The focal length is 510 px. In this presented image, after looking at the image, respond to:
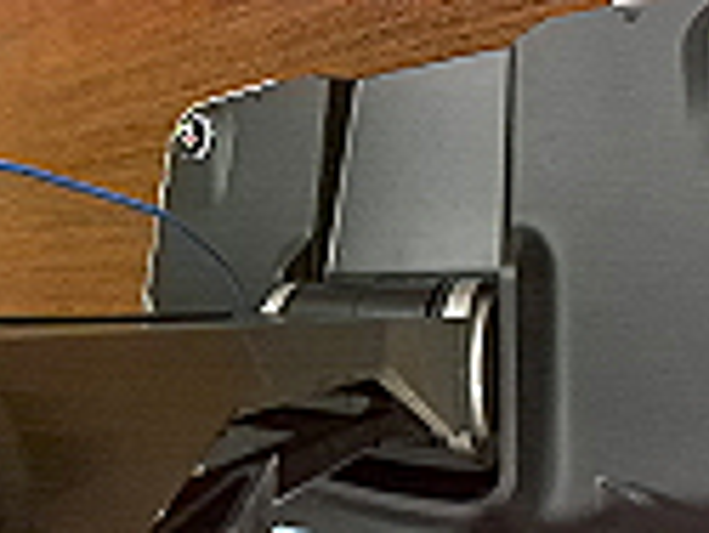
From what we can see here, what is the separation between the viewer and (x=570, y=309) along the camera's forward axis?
385 millimetres

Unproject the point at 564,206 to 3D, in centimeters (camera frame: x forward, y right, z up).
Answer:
(40.7, 16.7, 4.7)

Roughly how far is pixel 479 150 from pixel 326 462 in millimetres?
339

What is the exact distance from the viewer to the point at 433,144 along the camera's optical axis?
0.502m

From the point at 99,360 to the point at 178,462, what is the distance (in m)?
0.040

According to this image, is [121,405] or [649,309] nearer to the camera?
[121,405]

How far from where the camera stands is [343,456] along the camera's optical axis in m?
0.254

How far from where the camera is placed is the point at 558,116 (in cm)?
42.4

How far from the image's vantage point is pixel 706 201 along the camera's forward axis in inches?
14.75

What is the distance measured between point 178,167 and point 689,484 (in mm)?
580

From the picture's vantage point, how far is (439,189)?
487 millimetres

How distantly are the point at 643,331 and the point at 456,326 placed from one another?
14.8 cm

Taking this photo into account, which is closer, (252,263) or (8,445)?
(8,445)

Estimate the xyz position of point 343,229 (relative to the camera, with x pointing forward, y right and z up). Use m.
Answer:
(0.523, -0.012, 0.038)

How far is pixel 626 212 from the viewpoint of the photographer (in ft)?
1.281

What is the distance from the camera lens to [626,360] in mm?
368

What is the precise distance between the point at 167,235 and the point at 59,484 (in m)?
0.524

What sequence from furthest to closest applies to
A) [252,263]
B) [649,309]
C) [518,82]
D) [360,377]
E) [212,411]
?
1. [252,263]
2. [518,82]
3. [649,309]
4. [360,377]
5. [212,411]

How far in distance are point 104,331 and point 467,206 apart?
0.380 metres

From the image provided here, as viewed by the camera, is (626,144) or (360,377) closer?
(360,377)

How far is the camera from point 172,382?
0.153 meters

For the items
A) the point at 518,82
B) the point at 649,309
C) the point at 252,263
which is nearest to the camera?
the point at 649,309

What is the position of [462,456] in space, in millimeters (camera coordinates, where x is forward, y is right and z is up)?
(372, 78, -138)
